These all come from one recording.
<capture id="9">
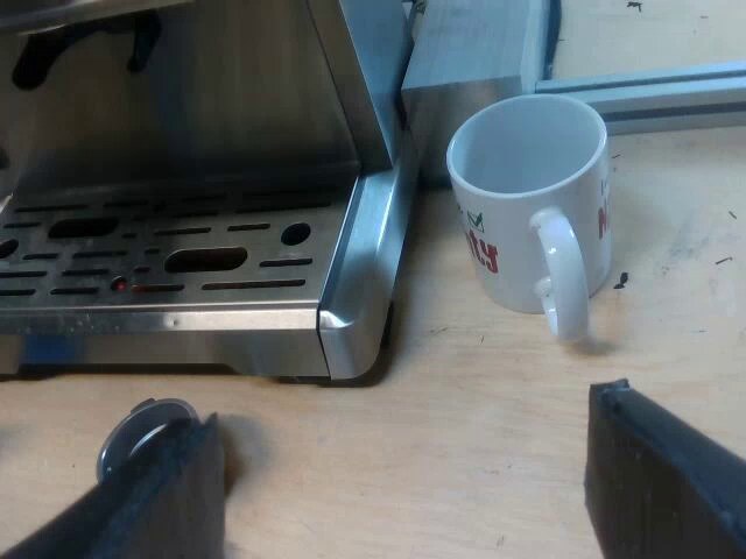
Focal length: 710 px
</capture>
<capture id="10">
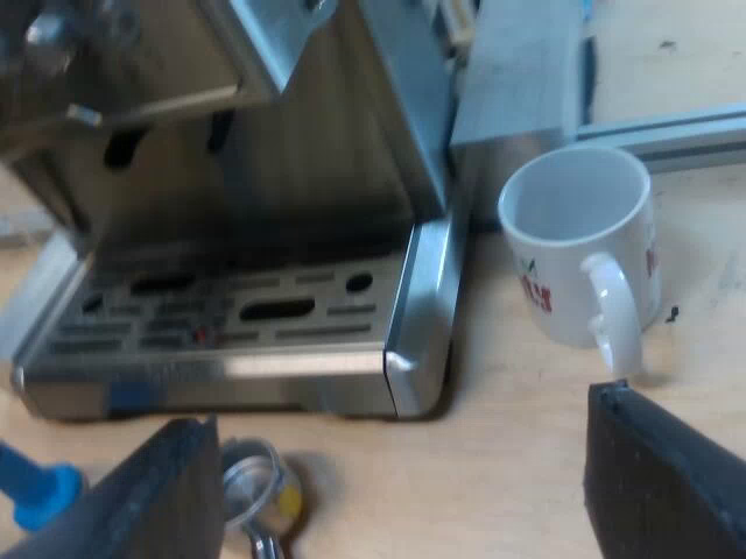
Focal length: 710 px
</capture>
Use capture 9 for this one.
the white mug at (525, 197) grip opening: 7.6 centimeters
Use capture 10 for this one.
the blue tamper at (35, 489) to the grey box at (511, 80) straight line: 42.7 centimeters
